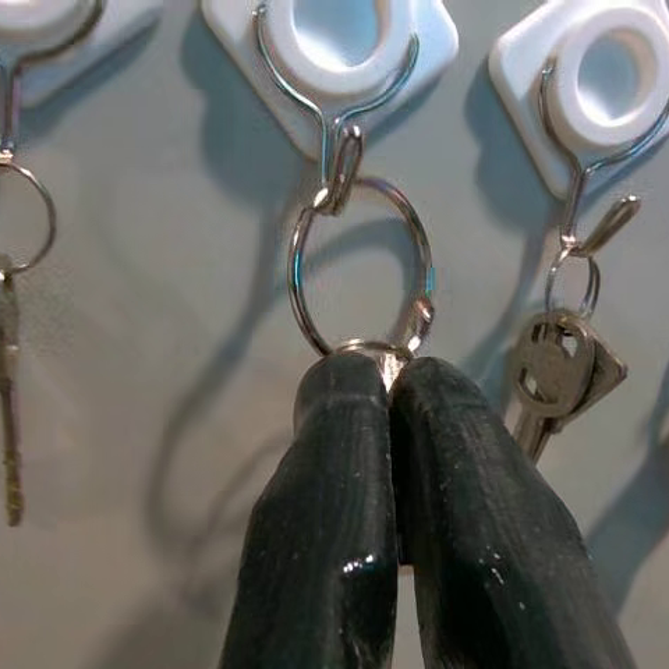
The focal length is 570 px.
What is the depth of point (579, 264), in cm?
13.6
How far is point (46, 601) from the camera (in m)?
0.13
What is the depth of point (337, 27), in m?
0.11
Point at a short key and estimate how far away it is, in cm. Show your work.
Position in the image: (566, 368)
Edges: (516, 346), (580, 414)
Span in the image = sqrt((580 - 516)^2 + (414 - 346)^2) = 93 px
Physical span: about 2.1 cm
Distance = focal length * physical span / span in the image = 570 * 2.1 / 93 = 12.9 cm
